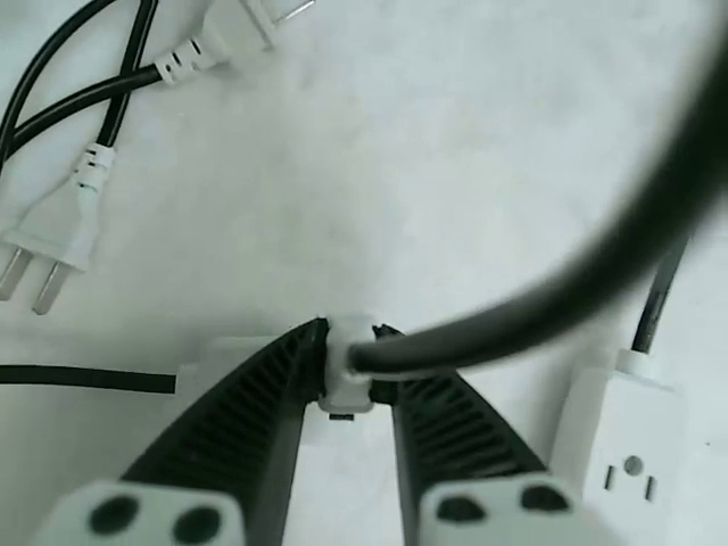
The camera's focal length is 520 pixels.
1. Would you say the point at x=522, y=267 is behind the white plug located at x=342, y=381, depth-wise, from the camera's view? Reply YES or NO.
YES
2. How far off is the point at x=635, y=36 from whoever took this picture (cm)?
17.7 centimetres
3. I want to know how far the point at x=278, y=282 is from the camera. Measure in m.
0.166 metres
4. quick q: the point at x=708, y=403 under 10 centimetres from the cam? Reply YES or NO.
NO
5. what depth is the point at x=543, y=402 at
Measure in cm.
16.5 centimetres
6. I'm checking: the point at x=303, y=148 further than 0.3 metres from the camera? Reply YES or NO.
NO
